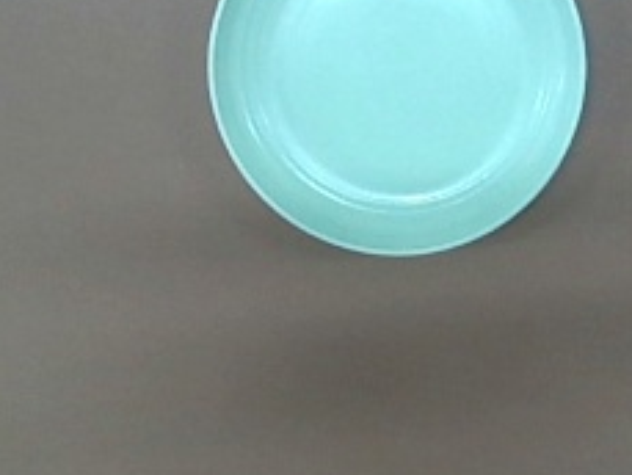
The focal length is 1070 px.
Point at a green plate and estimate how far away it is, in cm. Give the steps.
Pixel: (398, 37)
Endpoints: (211, 66), (583, 66)
Span in the image = 583 - 211 = 372 px
Real span: about 19.5 cm
Distance = focal length * real span / span in the image = 1070 * 19.5 / 372 = 56.1 cm
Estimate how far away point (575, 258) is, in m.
0.60
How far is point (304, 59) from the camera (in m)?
0.58
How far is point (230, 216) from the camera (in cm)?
60.1
